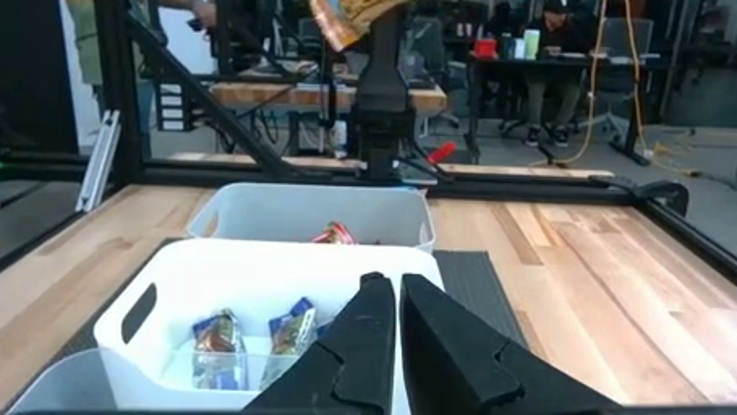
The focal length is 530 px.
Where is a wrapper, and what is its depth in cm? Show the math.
Position in the image: (221, 368)
Opposite edges: (195, 350), (243, 350)
Size in pixels = 243 − 195 = 48 px
Real size ≈ 3.3 cm
Depth = focal length × real size ÷ size in pixels = 530 × 3.3 ÷ 48 = 36.4 cm
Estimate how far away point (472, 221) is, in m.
0.674
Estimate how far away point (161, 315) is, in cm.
36.5
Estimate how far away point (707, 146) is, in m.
4.541
